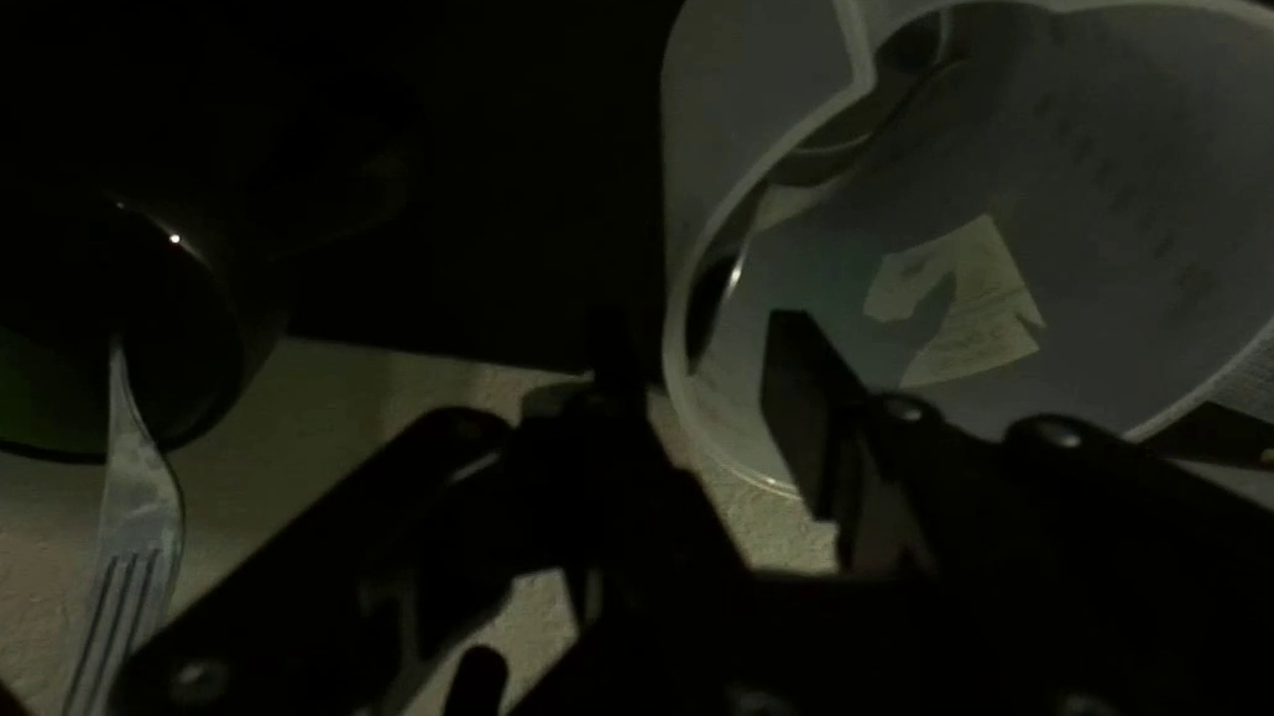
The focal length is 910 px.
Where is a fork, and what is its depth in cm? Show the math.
Location: (135, 518)
Edges: (98, 527), (183, 539)
Size in pixels = sqrt((183 - 98)**2 + (539 - 527)**2) = 86 px
Physical size ~ 2.0 cm
Distance from the camera = focal length * physical size / size in pixels = 910 * 2.0 / 86 = 21.2 cm
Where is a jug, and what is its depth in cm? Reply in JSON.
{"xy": [722, 74], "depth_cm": 19.7}
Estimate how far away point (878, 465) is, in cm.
11.4
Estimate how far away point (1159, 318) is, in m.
0.21
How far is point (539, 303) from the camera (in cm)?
33.5
